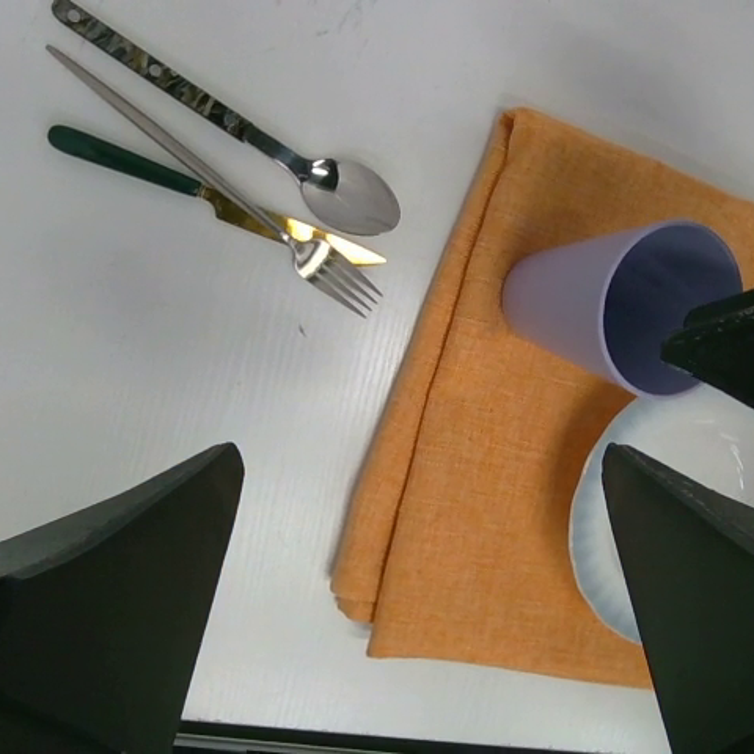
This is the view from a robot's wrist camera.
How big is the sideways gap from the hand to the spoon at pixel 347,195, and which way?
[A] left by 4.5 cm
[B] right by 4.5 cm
A
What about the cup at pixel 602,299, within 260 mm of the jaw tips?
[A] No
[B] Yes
B
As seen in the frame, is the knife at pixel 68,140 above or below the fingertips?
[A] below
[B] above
B
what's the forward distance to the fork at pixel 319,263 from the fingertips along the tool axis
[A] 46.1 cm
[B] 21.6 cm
B
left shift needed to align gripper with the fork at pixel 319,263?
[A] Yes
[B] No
A
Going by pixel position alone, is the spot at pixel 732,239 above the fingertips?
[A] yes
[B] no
A
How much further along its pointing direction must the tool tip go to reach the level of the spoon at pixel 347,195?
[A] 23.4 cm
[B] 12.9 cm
A
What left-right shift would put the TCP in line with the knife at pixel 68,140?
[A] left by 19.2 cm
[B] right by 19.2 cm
A
